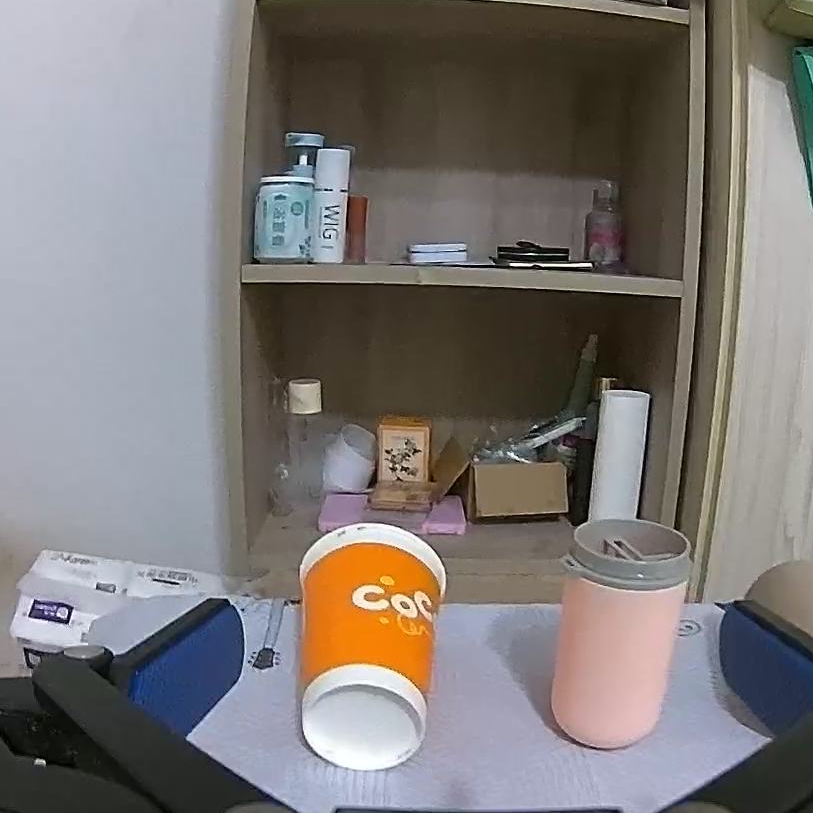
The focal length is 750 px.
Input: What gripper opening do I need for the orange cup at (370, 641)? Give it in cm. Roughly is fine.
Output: About 7cm across.
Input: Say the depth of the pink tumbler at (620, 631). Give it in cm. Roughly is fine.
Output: 33cm from the camera.
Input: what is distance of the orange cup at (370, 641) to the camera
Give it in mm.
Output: That's 346mm.
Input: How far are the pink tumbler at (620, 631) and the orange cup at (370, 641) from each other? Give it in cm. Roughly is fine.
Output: Approximately 12cm.
